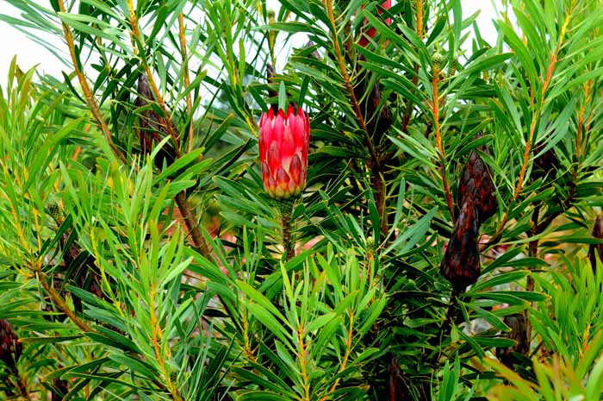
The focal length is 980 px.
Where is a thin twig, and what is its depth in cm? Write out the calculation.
Location: (438, 140)
Edges: (433, 68), (452, 220)
Apparent size = √((452 − 433)² + (220 − 68)²) = 153 px
Actual size ≈ 16.2 cm
Distance = focal length × actual size / apparent size = 980 × 16.2 / 153 = 103.8 cm
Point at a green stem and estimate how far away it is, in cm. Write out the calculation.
Location: (287, 228)
Edges: (285, 201), (289, 259)
Apparent size = √((289 − 285)² + (259 − 201)²) = 58 px
Actual size ≈ 6.4 cm
Distance = focal length × actual size / apparent size = 980 × 6.4 / 58 = 108.1 cm
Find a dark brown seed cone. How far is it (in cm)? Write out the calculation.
Location: (152, 126)
Edges: (139, 78), (162, 166)
Apparent size = √((162 − 139)² + (166 − 78)²) = 91 px
Actual size ≈ 10.4 cm
Distance = focal length × actual size / apparent size = 980 × 10.4 / 91 = 112.0 cm
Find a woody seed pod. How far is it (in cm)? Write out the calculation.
Location: (463, 250)
Edges: (457, 291), (469, 197)
Apparent size = √((469 − 457)² + (291 − 197)²) = 95 px
Actual size ≈ 9.6 cm
Distance = focal length × actual size / apparent size = 980 × 9.6 / 95 = 99.0 cm
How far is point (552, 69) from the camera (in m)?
1.01
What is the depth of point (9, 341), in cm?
124.8
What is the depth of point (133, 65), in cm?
109.9
